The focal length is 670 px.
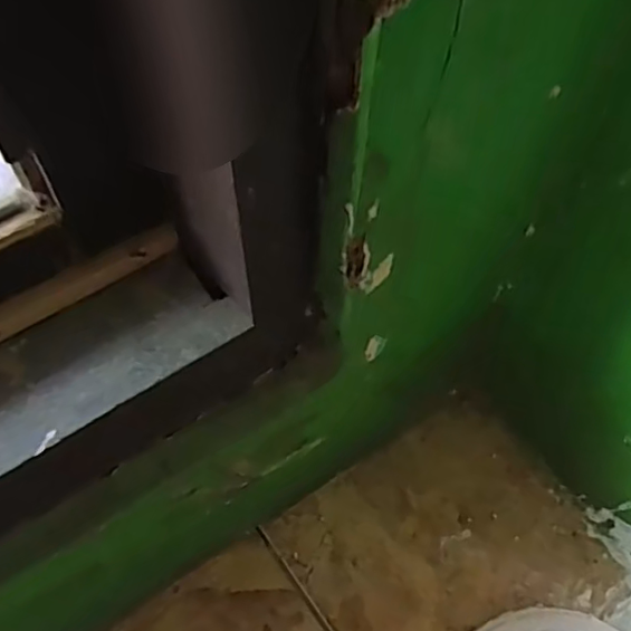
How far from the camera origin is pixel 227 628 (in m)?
0.469

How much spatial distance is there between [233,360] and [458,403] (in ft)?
0.895

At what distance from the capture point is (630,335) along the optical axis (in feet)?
1.428

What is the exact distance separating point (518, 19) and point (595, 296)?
219mm

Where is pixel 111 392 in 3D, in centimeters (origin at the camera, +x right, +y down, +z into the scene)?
(-10.3, 4.1, 32.5)

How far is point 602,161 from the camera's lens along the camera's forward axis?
39.5cm

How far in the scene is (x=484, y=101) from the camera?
11.85 inches

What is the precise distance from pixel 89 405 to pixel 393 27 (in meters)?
0.210

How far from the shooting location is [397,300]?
0.391m

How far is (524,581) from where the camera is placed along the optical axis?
496 mm

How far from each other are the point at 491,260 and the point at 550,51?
0.554 feet

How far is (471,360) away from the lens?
23.19 inches

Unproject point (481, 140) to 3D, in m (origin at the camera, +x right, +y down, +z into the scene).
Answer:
(0.073, -0.074, 0.327)

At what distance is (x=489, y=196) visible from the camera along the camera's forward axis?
1.246 ft

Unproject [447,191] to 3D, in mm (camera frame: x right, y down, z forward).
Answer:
(60, -53, 336)

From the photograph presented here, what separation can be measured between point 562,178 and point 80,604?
1.353 ft

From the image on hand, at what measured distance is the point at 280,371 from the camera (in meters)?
0.401
